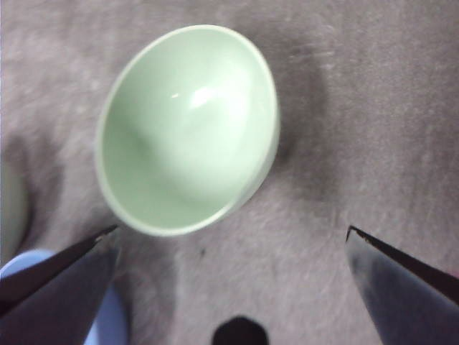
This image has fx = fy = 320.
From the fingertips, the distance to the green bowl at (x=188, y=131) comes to 151 mm.
